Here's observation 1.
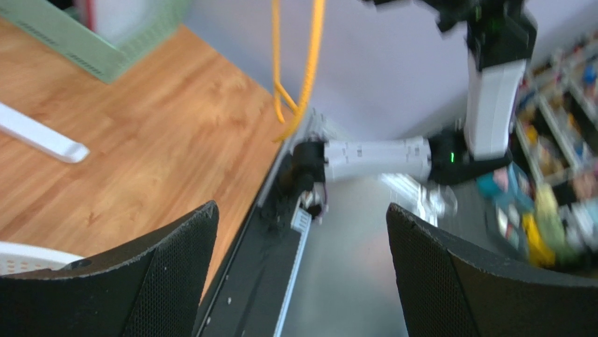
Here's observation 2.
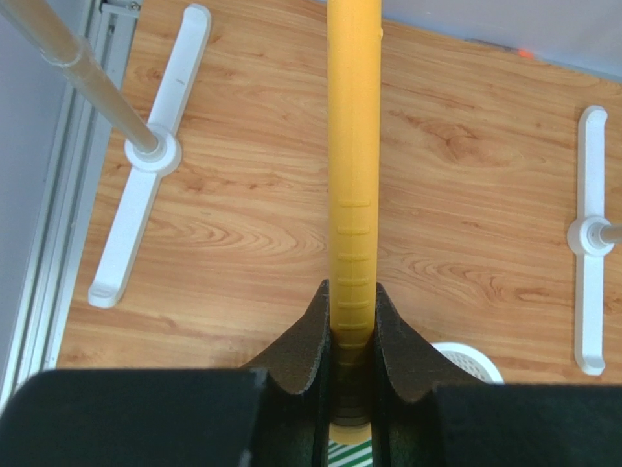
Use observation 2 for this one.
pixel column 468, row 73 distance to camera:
576 mm
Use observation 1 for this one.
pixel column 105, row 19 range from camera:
491 mm
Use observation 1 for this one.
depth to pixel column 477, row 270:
72 mm
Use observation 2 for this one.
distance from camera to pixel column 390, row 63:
569 mm
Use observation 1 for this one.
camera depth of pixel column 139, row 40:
571 mm
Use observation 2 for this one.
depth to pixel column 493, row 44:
588 mm
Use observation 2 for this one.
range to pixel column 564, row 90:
584 mm
